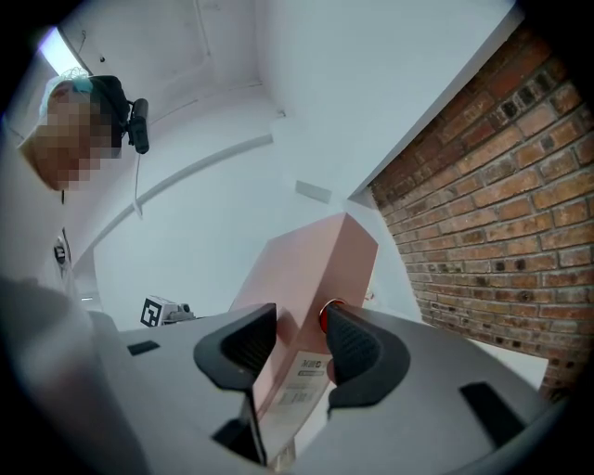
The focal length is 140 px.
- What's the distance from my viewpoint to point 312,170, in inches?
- That's 31.4 inches.
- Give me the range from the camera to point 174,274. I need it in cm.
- That's 72.2 centimeters.
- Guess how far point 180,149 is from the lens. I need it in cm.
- I'd estimate 85.1 centimeters.
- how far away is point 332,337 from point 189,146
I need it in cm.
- 145.5 centimeters or so.
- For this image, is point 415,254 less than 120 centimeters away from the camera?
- yes
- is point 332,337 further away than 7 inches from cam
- no
